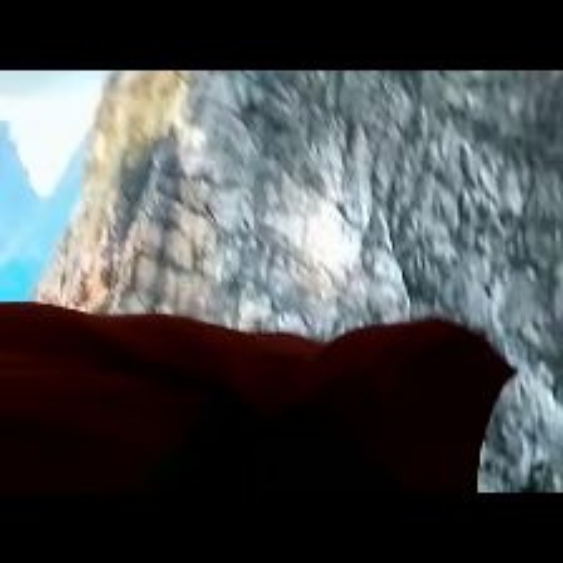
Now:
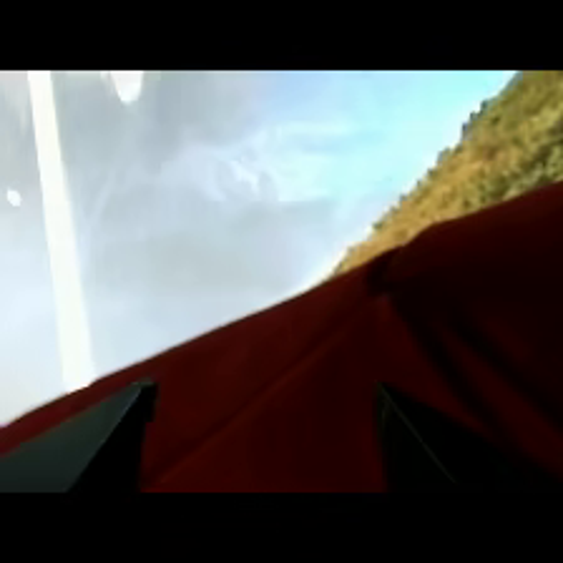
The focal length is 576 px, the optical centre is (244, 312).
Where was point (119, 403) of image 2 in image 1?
on the gripper
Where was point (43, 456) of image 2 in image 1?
on the gripper
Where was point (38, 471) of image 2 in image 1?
on the gripper
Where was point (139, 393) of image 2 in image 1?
on the gripper
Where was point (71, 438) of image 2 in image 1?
on the gripper
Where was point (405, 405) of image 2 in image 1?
on the gripper
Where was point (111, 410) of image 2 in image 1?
on the gripper
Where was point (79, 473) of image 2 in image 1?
on the gripper
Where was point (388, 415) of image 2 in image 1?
on the gripper
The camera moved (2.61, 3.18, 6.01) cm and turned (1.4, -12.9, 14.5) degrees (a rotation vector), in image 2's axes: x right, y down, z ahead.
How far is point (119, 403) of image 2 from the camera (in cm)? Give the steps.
Same point in image 1: it moves with the camera, so can't triangulate
Depth ≈ 14.5 cm
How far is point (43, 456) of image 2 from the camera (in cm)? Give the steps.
Same point in image 1: it moves with the camera, so can't triangulate
Depth ≈ 11.4 cm
